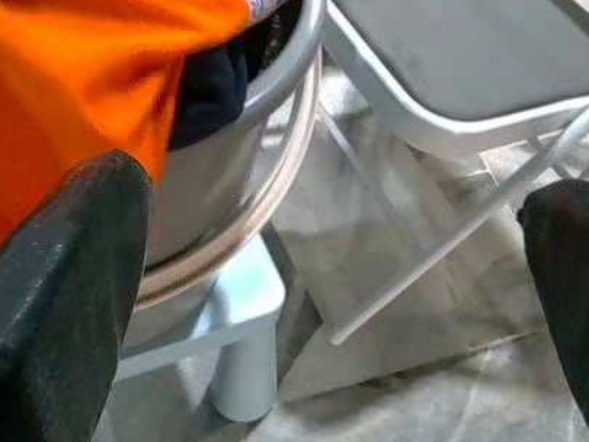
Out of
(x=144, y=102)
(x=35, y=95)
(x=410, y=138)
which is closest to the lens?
(x=35, y=95)

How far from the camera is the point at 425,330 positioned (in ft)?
3.00

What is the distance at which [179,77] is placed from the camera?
0.23 meters

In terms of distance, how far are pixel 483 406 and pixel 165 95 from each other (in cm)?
78.7

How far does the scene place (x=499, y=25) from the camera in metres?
0.68

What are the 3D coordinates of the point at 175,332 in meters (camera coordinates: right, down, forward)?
(-0.109, 0.102, 0.547)

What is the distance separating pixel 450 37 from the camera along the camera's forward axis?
2.093 feet

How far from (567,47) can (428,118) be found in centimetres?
26.8

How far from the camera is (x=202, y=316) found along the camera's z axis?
22.20 inches

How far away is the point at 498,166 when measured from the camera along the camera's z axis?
3.732ft

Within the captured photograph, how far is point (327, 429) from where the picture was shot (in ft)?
2.66

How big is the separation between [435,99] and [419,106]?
0.059ft

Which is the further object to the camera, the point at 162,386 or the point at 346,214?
the point at 346,214

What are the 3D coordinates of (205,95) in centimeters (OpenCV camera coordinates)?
(-3.6, -5.2, 23.9)

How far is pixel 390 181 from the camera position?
1072mm

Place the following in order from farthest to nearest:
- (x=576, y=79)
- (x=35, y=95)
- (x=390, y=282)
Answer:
(x=390, y=282) → (x=576, y=79) → (x=35, y=95)

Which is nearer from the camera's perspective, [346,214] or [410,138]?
[410,138]

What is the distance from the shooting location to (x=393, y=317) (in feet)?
3.02

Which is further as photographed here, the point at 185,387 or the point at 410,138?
the point at 185,387

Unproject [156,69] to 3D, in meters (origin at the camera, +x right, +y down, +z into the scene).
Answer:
(-0.050, -0.055, 0.210)

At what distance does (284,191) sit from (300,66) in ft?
0.42

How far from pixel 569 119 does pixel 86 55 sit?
1.906 ft

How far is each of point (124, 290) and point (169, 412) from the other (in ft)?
2.47
